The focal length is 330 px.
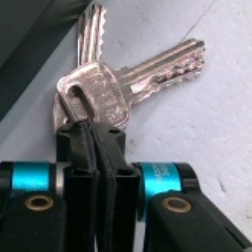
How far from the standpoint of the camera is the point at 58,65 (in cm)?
12.1

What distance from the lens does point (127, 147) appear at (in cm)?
12.0

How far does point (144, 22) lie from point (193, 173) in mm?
65

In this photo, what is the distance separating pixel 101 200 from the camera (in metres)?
0.08

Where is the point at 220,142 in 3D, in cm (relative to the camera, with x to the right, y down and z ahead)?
(3.2, 0.6, 12.3)

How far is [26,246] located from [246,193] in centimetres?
8.8

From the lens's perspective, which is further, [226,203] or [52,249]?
[226,203]

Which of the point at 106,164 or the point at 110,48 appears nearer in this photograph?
the point at 106,164

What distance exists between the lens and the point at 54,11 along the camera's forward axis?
9.9cm

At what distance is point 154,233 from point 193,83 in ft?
0.22

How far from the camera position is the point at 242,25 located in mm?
130

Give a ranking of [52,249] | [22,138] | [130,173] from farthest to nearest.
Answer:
[22,138]
[130,173]
[52,249]

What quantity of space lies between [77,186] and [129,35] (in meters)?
0.07

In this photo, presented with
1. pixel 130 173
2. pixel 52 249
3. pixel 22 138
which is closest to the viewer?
pixel 52 249

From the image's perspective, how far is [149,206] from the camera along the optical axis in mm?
75

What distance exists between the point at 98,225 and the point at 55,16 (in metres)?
0.06

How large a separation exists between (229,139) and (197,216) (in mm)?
59

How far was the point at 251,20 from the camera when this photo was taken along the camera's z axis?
130 mm

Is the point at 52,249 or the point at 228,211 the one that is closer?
the point at 52,249

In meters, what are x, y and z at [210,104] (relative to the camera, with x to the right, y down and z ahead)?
(0.028, -0.007, 0.125)

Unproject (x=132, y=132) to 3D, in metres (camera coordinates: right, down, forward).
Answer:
(0.002, 0.002, 0.121)

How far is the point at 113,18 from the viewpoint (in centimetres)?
12.5

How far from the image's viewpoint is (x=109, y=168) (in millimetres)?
79
